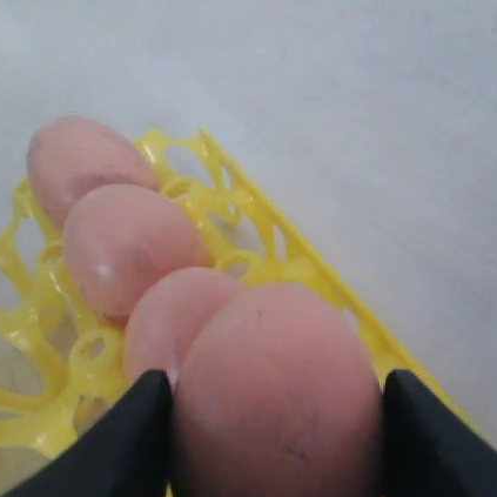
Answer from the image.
Could you estimate how far the held egg at pixel (279,435) is from the fingertips of the gripper, in cm?
2.8

